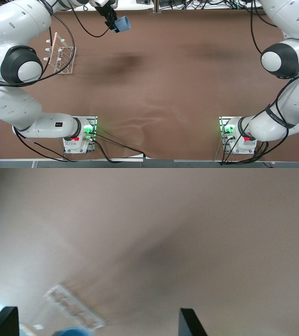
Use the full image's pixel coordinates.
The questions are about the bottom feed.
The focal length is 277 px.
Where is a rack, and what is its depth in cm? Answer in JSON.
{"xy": [74, 305], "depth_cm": 105.6}
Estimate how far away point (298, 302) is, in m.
0.603
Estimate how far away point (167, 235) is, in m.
0.659
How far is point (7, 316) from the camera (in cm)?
13.6
